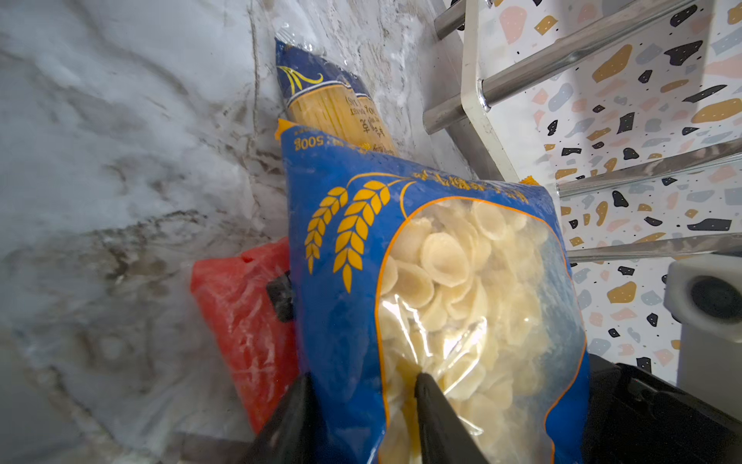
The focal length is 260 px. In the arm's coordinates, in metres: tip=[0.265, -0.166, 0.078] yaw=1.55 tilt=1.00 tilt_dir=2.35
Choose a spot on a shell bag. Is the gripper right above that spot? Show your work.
Shell bag: pixel (431, 276)
Spot straight below the gripper: (364, 396)
Gap right in the picture ≈ 0.014 m
Gap up in the picture ≈ 0.039 m
Picture right, in the arm's axes = (cos(yaw), sin(yaw)) = (cos(1.55), sin(1.55)) = (0.021, 1.000)
Picture up, in the arm's axes = (-sin(yaw), cos(yaw)) = (-1.000, 0.021)
Move = gap right × picture right + gap up × picture up = 0.014 × (0.021, 1.000) + 0.039 × (-1.000, 0.021) = (-0.039, 0.015) m
Goal = tip + move = (0.265, -0.166) + (-0.039, 0.015) = (0.226, -0.151) m
Distance to move = √((-0.039)² + 0.015²) = 0.042 m
Lined up (within 0.02 m)? 0.042 ≥ 0.02, so no
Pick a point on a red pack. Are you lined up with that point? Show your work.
Red pack: pixel (240, 289)
Spot straight below the gripper: (364, 396)
Gap right in the picture ≈ -0.029 m
Gap up in the picture ≈ 0.036 m
Picture right, in the arm's axes = (cos(yaw), sin(yaw)) = (cos(1.55), sin(1.55)) = (0.021, 1.000)
Picture up, in the arm's axes = (-sin(yaw), cos(yaw)) = (-1.000, 0.021)
Move = gap right × picture right + gap up × picture up = -0.029 × (0.021, 1.000) + 0.036 × (-1.000, 0.021) = (-0.037, -0.028) m
Goal = tip + move = (0.265, -0.166) + (-0.037, -0.028) = (0.228, -0.194) m
Distance to move = √((-0.037)² + (-0.028)²) = 0.046 m
Lined up (within 0.02 m)? 0.046 ≥ 0.02, so no
